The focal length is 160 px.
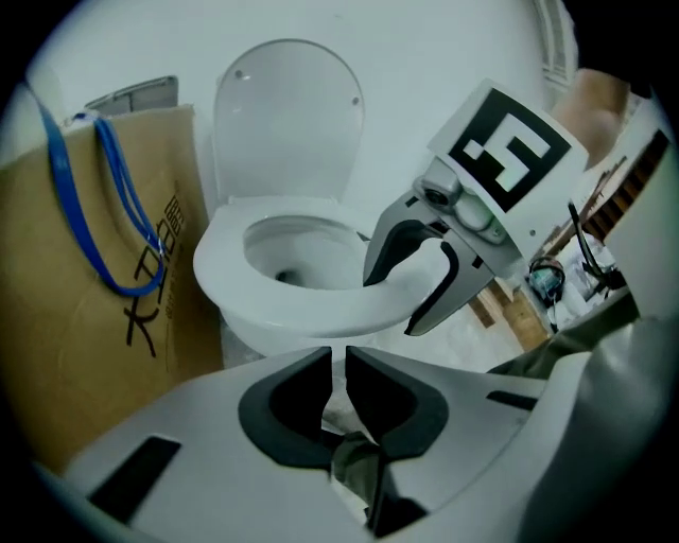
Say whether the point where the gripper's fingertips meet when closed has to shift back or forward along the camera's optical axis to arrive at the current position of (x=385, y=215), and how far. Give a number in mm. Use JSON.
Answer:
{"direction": "forward", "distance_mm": 50}

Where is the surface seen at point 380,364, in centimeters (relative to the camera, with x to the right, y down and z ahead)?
(2.4, 5.4, 8.4)

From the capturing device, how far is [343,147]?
1.273ft

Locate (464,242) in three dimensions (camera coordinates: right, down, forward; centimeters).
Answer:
(9.9, -2.3, 10.7)

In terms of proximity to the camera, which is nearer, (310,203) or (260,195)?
(260,195)

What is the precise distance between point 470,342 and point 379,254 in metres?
1.219

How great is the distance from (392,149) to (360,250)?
1.749 feet

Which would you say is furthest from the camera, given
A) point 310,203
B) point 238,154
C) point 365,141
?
point 365,141

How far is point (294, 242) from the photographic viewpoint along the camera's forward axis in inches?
19.89

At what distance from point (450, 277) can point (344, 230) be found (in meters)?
0.378

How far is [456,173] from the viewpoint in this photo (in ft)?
0.263

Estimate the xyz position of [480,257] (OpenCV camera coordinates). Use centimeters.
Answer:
(10.8, -1.1, 9.9)

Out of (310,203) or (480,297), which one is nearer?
(310,203)

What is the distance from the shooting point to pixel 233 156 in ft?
0.938

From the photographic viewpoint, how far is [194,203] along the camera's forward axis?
1.302ft

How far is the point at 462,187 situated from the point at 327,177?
43.0 cm

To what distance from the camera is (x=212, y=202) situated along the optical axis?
521mm

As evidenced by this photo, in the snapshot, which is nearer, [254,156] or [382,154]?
[254,156]

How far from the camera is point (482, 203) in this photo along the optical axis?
8.3 centimetres

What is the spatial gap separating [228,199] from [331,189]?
0.297 m

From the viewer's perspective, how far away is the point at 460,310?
1.025m

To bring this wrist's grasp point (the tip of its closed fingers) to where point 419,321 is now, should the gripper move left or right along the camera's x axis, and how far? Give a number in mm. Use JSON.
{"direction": "right", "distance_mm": 68}

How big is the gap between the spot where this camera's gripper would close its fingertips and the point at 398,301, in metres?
0.079

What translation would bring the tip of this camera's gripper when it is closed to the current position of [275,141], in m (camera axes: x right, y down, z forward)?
(-0.160, -0.364, 0.199)

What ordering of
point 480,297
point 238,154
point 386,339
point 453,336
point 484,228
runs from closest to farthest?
point 484,228
point 238,154
point 386,339
point 453,336
point 480,297

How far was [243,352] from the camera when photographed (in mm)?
511

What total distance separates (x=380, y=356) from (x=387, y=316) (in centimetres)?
5.8
